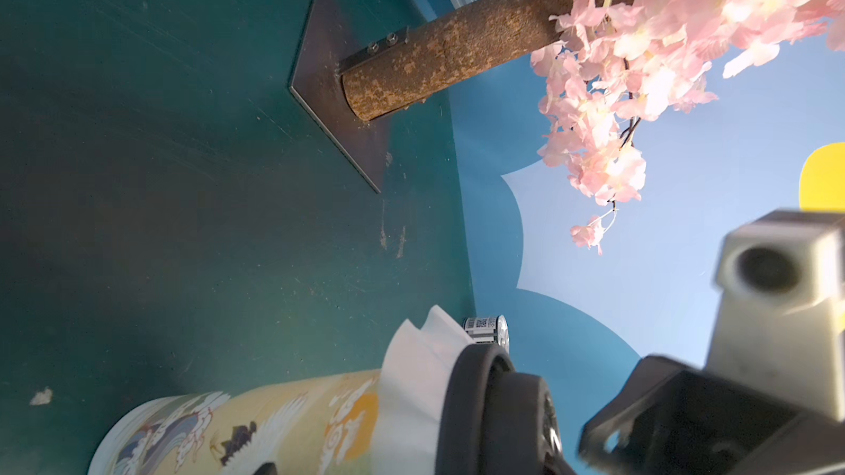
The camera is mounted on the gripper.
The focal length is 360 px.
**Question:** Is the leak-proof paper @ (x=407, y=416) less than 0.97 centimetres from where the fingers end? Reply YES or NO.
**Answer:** NO

